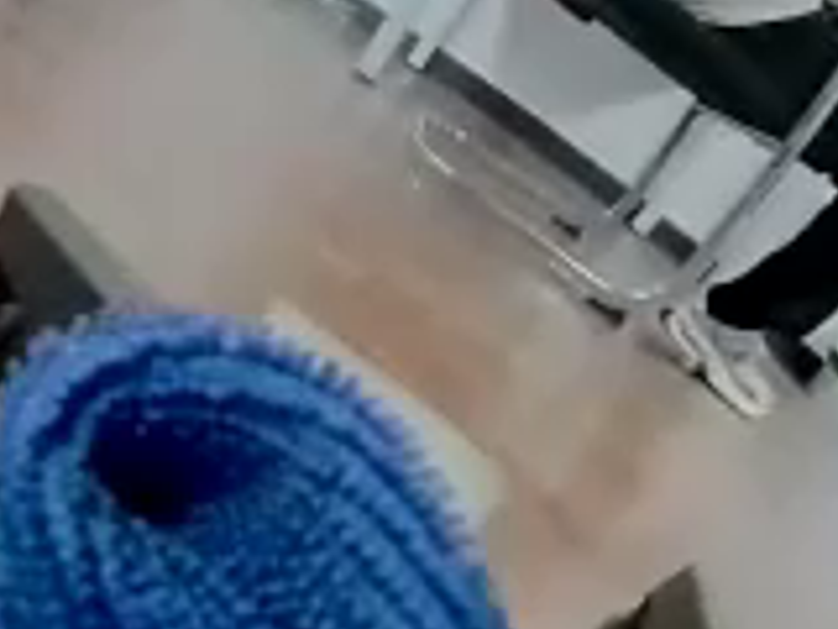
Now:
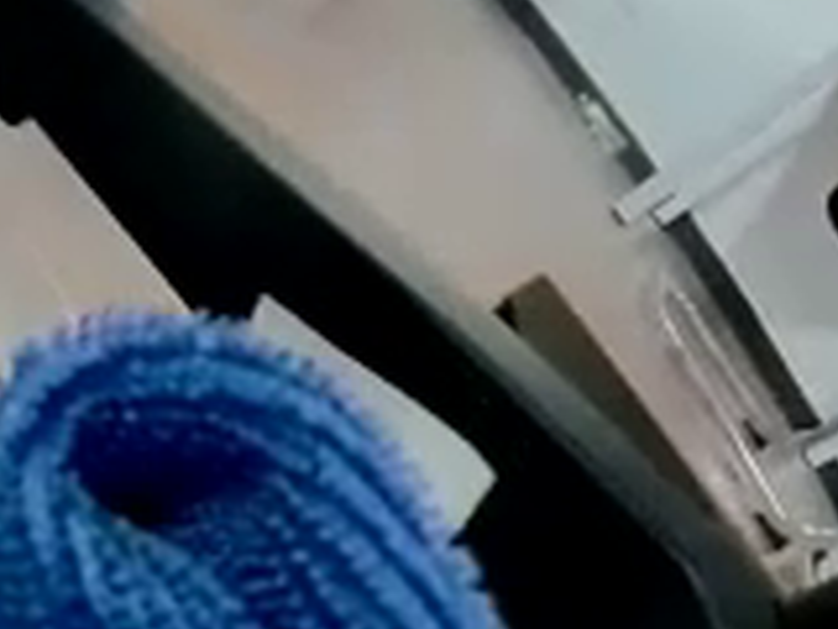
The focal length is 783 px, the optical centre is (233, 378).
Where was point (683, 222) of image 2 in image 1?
[438, 59]
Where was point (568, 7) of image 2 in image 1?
out of view
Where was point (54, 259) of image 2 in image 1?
out of view
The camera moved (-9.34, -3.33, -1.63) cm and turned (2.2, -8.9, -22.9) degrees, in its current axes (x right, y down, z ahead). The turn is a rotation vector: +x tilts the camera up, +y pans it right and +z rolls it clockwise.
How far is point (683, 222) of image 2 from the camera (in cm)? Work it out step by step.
Same point in image 1: (438, 59)
Lens distortion: too large to triangulate
Estimated depth ~ 222.6 cm
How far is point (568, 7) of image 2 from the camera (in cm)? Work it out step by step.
Same point in image 1: out of view, so can't triangulate
Estimated depth ~ 224.3 cm
